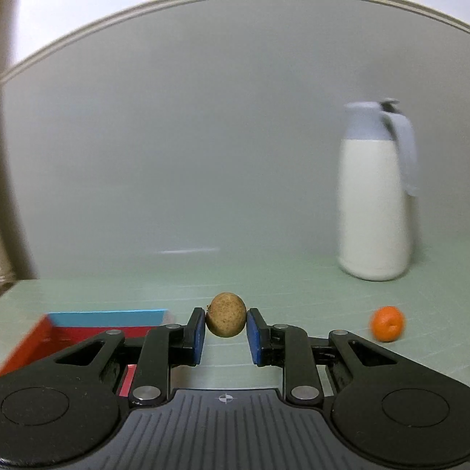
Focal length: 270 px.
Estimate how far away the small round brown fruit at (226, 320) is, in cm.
15.0
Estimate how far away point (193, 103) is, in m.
0.410
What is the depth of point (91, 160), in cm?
46.0
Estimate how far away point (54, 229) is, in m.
0.518
